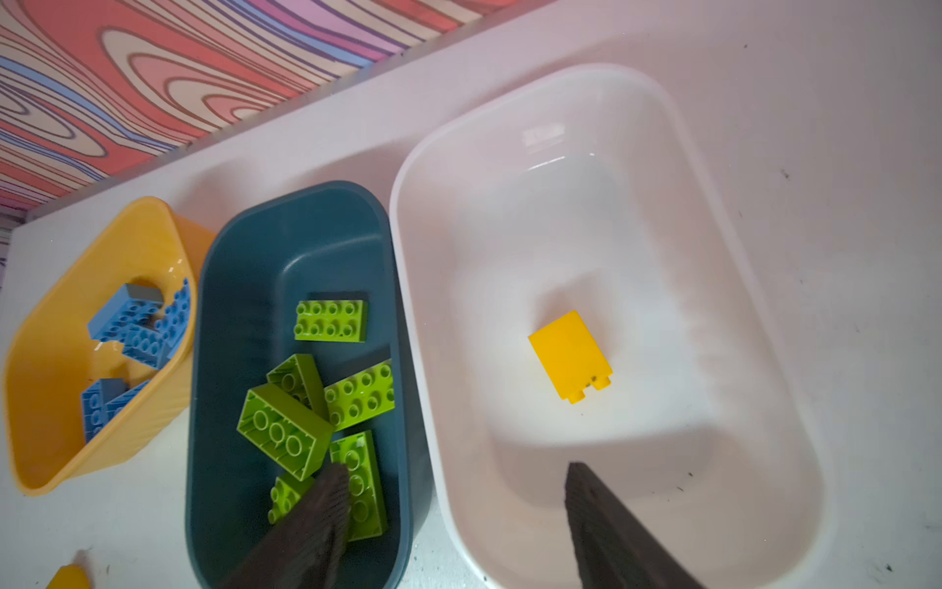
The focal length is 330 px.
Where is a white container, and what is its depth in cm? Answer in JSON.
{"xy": [554, 209], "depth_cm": 23.7}
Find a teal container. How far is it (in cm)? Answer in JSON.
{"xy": [309, 246], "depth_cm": 29.2}
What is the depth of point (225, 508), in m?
0.235
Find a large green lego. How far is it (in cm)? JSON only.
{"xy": [351, 450], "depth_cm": 24.2}
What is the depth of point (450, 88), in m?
0.292
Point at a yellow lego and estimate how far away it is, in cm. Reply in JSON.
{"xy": [577, 366], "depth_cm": 18.7}
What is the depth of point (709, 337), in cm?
17.9
